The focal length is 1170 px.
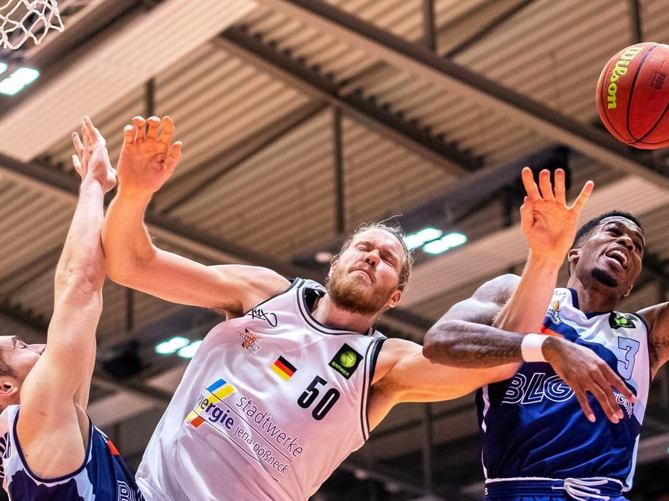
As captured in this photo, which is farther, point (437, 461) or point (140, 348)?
point (437, 461)

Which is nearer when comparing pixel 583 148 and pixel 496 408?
pixel 496 408

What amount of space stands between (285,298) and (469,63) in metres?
8.80

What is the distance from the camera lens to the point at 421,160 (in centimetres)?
1488

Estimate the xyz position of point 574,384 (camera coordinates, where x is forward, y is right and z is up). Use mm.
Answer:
(3987, 817, -457)

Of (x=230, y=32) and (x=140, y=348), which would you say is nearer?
(x=230, y=32)

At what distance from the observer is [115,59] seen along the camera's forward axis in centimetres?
1120

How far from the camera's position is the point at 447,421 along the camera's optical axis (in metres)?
20.0

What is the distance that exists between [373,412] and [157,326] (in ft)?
36.1

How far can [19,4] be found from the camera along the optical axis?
22.0 feet

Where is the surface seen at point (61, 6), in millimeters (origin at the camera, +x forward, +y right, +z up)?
(9870, -2296, 2056)

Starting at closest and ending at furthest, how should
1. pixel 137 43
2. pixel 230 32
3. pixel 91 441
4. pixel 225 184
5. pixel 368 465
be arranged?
pixel 91 441 < pixel 137 43 < pixel 230 32 < pixel 225 184 < pixel 368 465

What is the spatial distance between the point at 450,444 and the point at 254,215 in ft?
20.8

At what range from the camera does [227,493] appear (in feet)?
15.1

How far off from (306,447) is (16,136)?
845 cm

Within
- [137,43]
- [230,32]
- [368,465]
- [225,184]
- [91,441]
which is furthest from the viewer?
[368,465]

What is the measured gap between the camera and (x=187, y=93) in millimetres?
13979

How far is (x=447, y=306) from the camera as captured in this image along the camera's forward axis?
17795 mm

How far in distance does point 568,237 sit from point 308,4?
609cm

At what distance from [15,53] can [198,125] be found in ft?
13.3

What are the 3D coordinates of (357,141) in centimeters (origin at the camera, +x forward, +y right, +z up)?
(1484, 29, 138)

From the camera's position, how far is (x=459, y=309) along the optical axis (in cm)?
470

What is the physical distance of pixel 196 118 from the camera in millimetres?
14424
